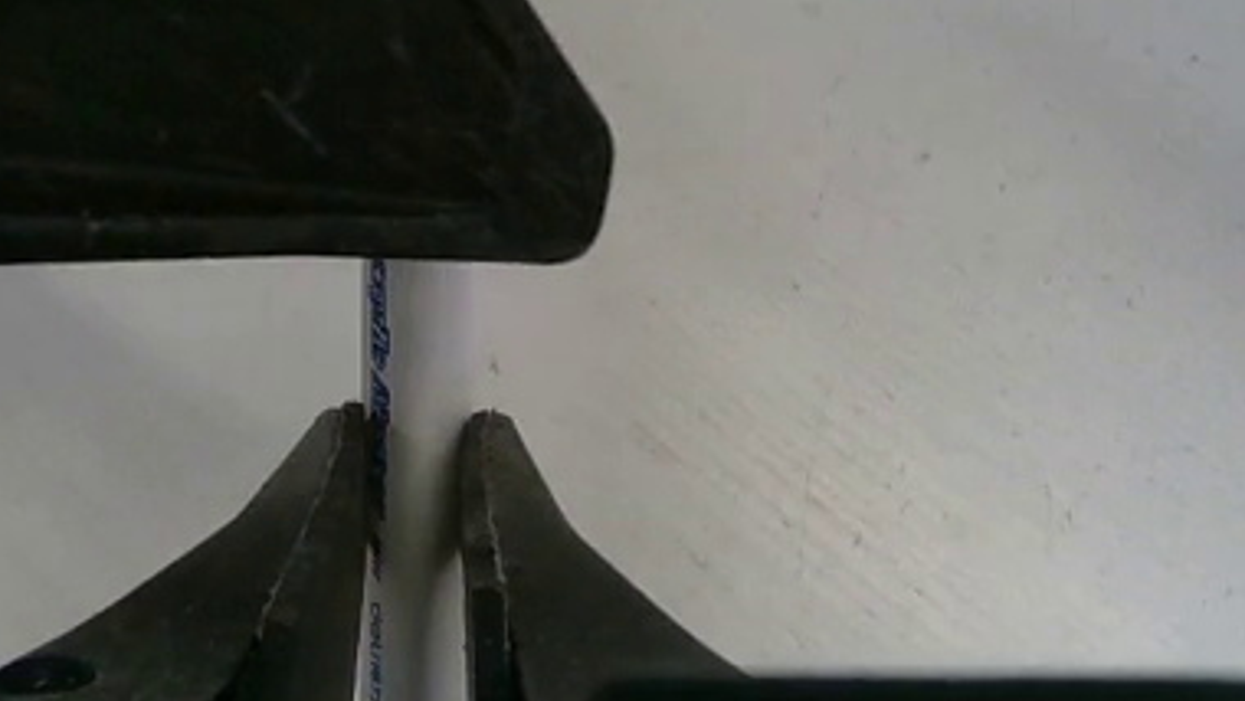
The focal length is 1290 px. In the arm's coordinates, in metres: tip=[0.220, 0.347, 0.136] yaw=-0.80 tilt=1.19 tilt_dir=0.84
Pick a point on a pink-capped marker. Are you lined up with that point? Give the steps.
Pink-capped marker: at (417, 335)
Going straight down, the gripper lands at: (418, 447)
Error right in the image ≈ 0.002 m
Error up in the image ≈ 0.009 m
Image right, in the arm's axes = (cos(yaw), sin(yaw)) = (cos(-0.80), sin(-0.80)) = (0.697, -0.717)
Image up, in the arm's axes = (-sin(yaw), cos(yaw)) = (0.717, 0.697)
Move = error right · image right + error up · image up = 0.002 · (0.697, -0.717) + 0.009 · (0.717, 0.697) = (0.008, 0.005) m
Target = tip + move = (0.220, 0.347) + (0.008, 0.005) = (0.228, 0.352) m
Distance to move = √(0.008² + 0.005²) = 0.009 m
Lined up (within 0.02 m)? 0.009 < 0.02, so yes
